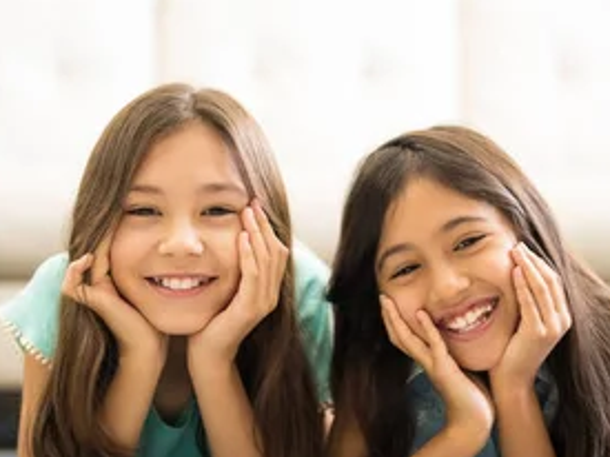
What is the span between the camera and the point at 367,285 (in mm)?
1243

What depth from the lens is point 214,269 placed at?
3.80 feet

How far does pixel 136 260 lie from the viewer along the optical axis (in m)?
1.15

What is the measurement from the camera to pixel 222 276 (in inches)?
45.8

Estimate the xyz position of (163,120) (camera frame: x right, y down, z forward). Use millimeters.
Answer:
(-128, -97, 1191)

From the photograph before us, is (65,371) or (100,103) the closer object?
(65,371)

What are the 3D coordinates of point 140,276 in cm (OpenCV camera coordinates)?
(-14, 4, 116)

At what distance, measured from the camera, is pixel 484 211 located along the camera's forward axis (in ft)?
3.79

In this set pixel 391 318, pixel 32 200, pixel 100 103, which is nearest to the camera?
pixel 391 318

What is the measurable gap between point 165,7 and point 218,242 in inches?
73.3

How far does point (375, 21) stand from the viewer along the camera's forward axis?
2871mm

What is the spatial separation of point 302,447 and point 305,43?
1.78 m

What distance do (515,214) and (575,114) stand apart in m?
1.72

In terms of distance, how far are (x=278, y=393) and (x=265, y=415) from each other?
3cm

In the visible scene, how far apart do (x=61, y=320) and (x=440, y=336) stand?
0.34 meters

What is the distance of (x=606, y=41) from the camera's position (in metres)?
2.88

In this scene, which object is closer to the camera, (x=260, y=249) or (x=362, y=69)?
(x=260, y=249)

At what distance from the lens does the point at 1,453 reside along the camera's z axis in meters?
2.32

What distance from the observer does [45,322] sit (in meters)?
1.24

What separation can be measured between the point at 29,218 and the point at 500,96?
1.15 metres

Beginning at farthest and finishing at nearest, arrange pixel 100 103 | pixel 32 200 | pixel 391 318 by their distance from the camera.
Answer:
pixel 100 103
pixel 32 200
pixel 391 318

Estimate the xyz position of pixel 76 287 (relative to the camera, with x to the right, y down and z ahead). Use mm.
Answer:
(-199, 51, 1150)

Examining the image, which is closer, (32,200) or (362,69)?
(32,200)
